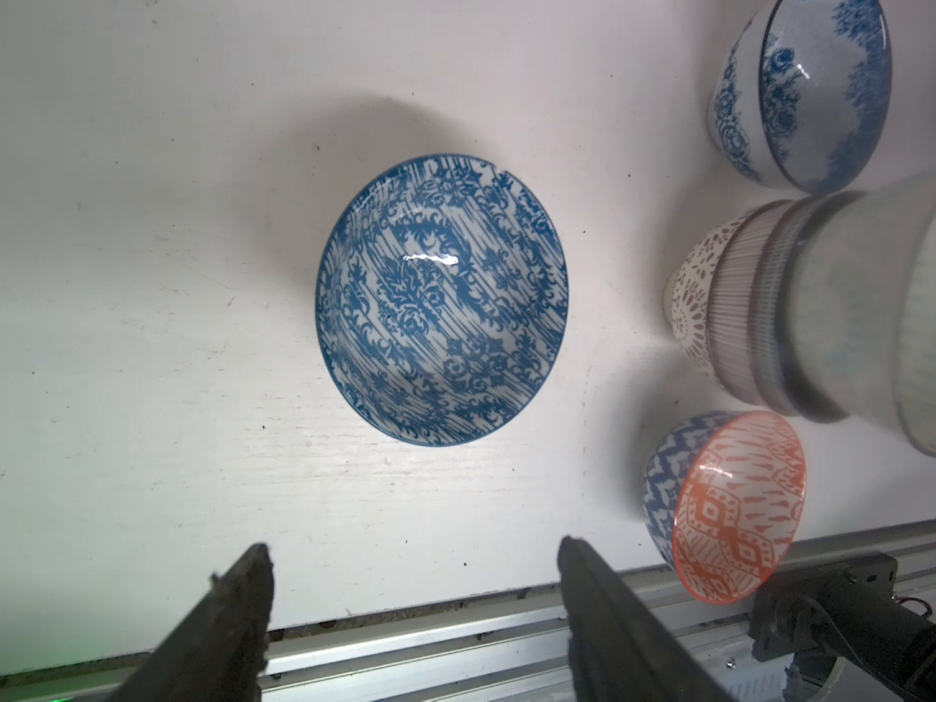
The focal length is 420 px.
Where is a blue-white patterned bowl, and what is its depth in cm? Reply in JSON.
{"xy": [444, 292], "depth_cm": 22.9}
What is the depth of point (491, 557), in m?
0.271
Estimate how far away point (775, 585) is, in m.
0.366
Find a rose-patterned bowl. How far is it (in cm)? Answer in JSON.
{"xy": [725, 470], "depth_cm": 30.8}
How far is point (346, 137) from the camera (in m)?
0.211
